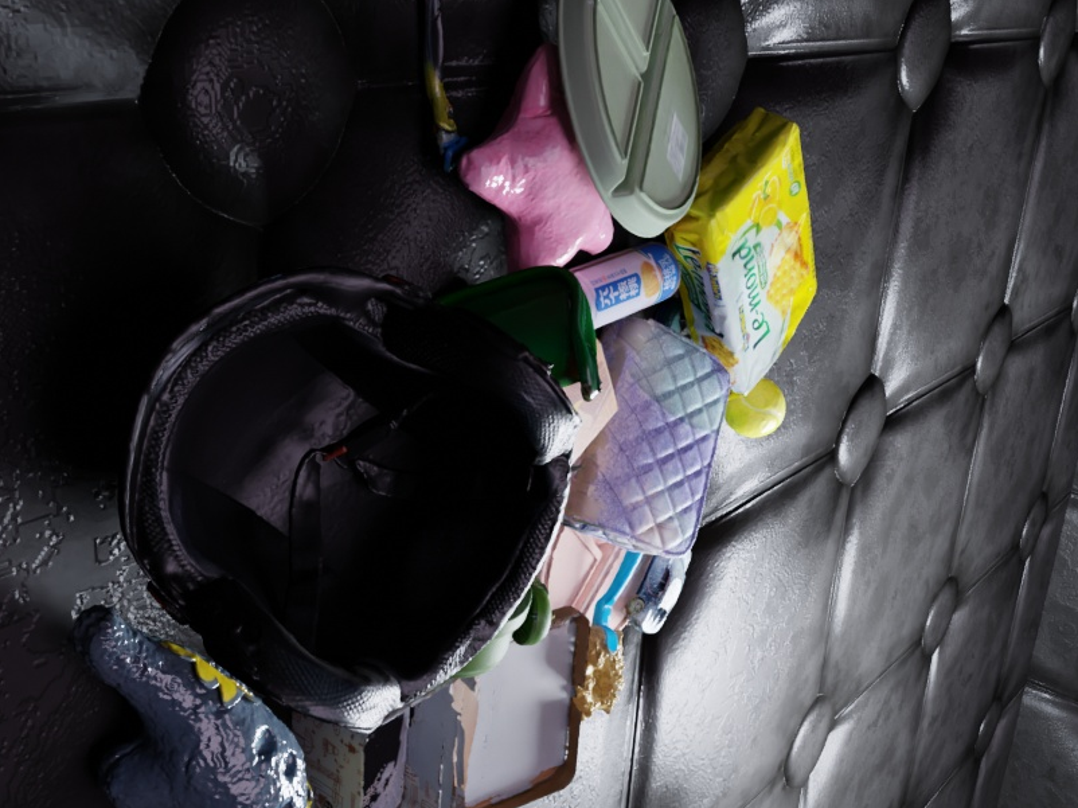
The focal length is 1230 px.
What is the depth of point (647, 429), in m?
1.045
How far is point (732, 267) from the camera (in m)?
1.102
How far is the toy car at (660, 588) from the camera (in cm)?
122.0
